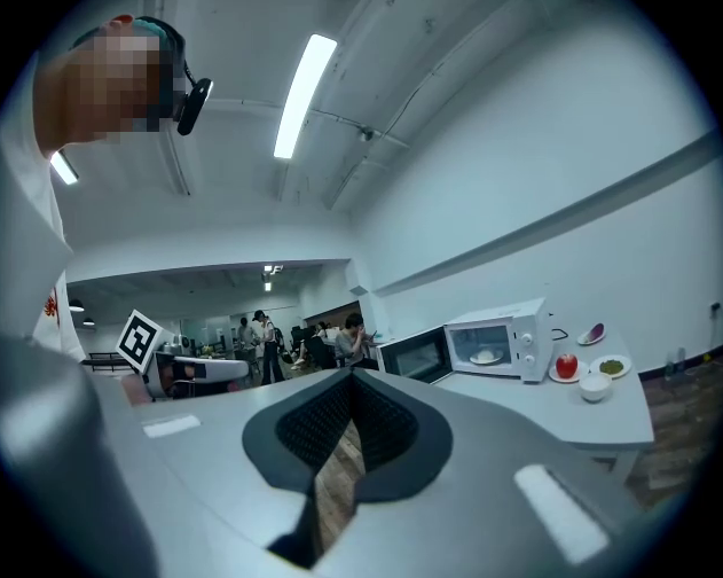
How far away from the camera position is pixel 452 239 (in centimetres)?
162.8

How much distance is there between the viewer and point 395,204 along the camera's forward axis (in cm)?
220.3

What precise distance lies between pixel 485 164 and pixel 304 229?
256.5cm

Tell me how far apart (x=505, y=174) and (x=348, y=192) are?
7.404 feet

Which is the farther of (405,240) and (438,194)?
(405,240)

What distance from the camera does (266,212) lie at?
2.384m

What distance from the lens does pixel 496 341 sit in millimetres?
781

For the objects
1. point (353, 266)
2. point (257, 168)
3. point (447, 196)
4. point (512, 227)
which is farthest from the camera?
point (353, 266)

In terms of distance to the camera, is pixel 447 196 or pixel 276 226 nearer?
pixel 447 196

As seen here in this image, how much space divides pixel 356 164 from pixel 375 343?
241.9 centimetres

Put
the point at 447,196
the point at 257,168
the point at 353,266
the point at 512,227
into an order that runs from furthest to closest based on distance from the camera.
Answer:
1. the point at 353,266
2. the point at 257,168
3. the point at 447,196
4. the point at 512,227

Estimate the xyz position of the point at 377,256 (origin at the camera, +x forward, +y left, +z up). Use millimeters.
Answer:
(2686, -253, 515)

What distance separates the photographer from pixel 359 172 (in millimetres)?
2248

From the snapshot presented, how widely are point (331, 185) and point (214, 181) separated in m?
1.876

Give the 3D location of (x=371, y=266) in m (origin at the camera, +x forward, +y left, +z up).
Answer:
(2.844, -0.171, 0.371)

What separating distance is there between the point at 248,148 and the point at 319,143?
36.79 inches

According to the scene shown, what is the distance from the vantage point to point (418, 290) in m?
2.272

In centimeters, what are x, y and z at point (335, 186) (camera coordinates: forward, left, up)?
(261.7, 43.9, 171.7)

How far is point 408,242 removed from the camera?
2133 millimetres

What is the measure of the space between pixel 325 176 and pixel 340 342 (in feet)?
8.224

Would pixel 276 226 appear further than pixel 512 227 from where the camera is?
Yes

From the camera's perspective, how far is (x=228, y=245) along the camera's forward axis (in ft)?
6.567

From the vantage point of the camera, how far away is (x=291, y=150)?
55.04 inches
